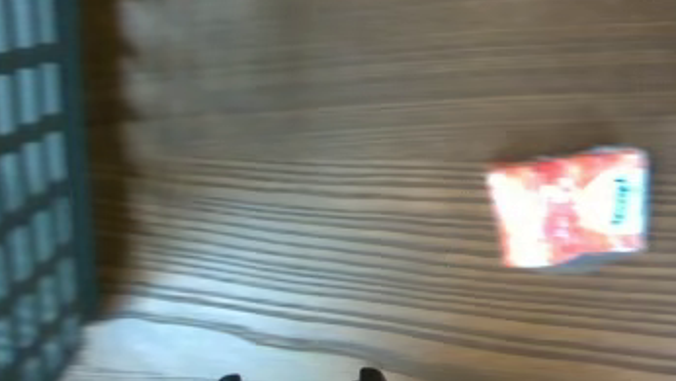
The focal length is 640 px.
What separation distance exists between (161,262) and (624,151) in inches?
10.96

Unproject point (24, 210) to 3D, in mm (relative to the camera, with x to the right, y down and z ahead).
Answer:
(-156, 10, 310)

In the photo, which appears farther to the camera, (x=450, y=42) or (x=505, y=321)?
(x=505, y=321)

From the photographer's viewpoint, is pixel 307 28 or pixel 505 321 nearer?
pixel 307 28

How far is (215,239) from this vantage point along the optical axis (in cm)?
39.4

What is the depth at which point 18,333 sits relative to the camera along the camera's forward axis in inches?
12.29

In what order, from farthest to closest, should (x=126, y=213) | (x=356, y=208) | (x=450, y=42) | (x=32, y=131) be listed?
1. (x=126, y=213)
2. (x=356, y=208)
3. (x=450, y=42)
4. (x=32, y=131)

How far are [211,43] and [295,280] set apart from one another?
15.0 cm

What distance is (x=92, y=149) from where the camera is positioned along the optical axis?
390 millimetres

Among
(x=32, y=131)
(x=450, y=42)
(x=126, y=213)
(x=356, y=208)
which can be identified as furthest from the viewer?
(x=126, y=213)

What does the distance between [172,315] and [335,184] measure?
5.72 inches

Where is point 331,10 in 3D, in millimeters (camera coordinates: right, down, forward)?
(-4, -97, 341)

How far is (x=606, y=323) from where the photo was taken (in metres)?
0.37

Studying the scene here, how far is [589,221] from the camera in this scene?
12.67 inches

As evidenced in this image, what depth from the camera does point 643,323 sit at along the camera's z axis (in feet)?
1.19

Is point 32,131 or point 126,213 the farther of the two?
point 126,213

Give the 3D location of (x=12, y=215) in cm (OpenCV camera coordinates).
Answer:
(-15.6, 1.2, 29.8)

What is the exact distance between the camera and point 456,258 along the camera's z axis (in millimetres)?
371

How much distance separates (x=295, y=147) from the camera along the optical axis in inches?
14.46

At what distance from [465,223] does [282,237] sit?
10.9cm

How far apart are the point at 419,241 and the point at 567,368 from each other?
11.7 cm

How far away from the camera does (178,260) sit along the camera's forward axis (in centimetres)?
40.4

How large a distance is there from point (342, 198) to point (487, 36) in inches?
4.73
